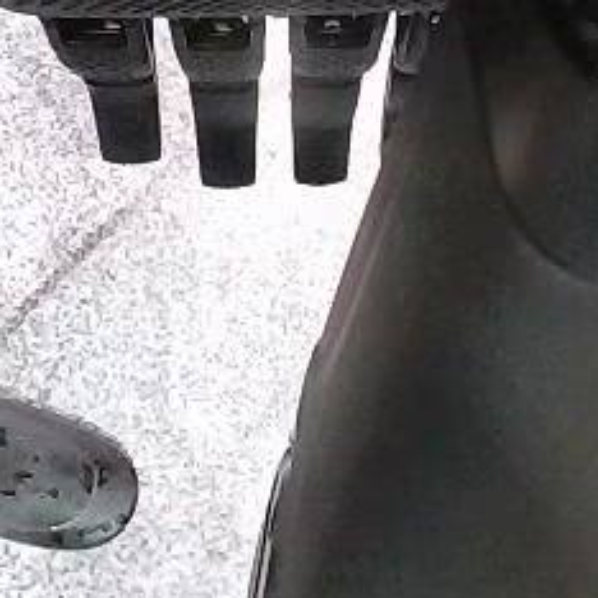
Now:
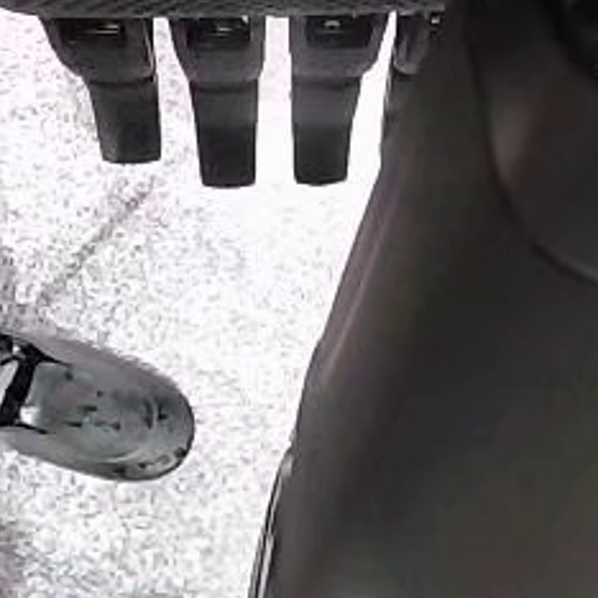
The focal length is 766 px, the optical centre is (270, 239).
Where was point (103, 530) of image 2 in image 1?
out of view
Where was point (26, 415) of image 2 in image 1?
out of view
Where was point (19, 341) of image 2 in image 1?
out of view
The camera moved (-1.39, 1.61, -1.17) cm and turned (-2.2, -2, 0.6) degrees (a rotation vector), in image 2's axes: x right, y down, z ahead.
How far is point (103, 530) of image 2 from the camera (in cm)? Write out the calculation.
Same point in image 1: out of view, so can't triangulate
Depth: about 46.0 cm
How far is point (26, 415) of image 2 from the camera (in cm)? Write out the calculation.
Same point in image 1: out of view, so can't triangulate
Depth: about 41.9 cm
